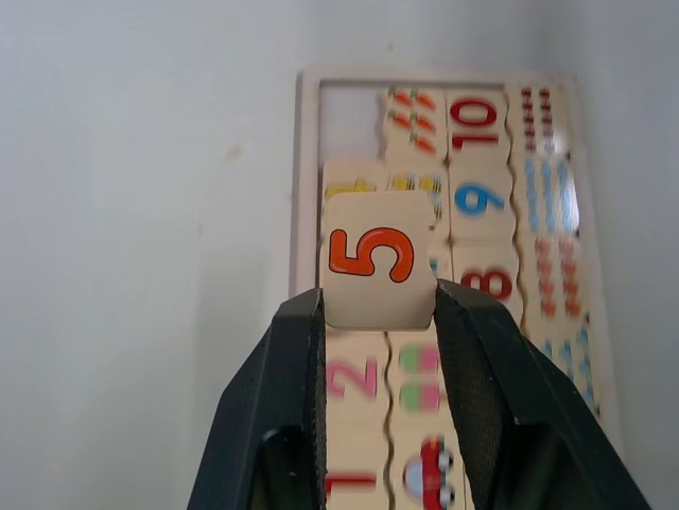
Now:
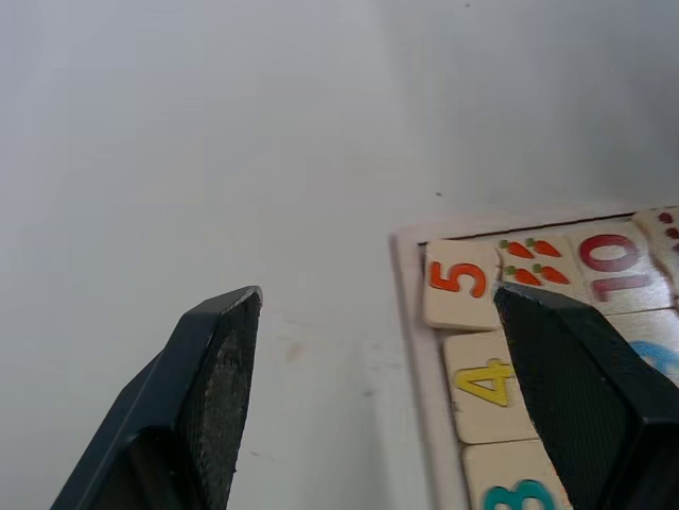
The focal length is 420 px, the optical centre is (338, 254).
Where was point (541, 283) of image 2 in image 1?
[414, 128]
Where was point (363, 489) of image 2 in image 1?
[239, 259]
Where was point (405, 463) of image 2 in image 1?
[275, 245]
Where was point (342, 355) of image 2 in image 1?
[239, 161]
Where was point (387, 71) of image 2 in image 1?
out of view
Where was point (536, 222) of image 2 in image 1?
[424, 78]
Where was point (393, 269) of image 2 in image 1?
[295, 98]
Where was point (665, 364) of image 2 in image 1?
[485, 201]
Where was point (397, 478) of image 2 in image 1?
[266, 254]
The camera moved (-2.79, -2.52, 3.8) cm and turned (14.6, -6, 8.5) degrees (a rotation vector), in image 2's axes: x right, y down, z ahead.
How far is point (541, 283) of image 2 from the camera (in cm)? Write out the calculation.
Match in image 1: (414, 128)
Lens distortion: small
Without the rotation = (414, 128) rotated by (-14.6, 6, -8.5) degrees = (445, 224)
Parallax in x = 445 - 541 = -96 px
Pixels from centre = 445 - 338 = 107 px
Depth = (focal length * move right - pixels from centre * move ahead) / parallax = (420 * (-2.79) - 107 * 3.8) / (-96) = (-1171.8 - 406.6) / (-96) = -1578.4 / (-96) = 16.4 cm
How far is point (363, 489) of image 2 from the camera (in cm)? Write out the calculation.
Match in image 1: (239, 259)
Lens distortion: small
Without the rotation = (239, 259) rotated by (-14.6, 6, -8.5) degrees = (291, 379)
Parallax in y = 379 - 489 = -110 px
Pixels from centre = 379 - 254 = 125 px
Depth = (focal length * move down - pixels from centre * move ahead) / parallax = (420 * (-2.52) - 125 * 3.8) / (-110) = (-1058.4 - 475) / (-110) = -1533.4 / (-110) = 13.9 cm
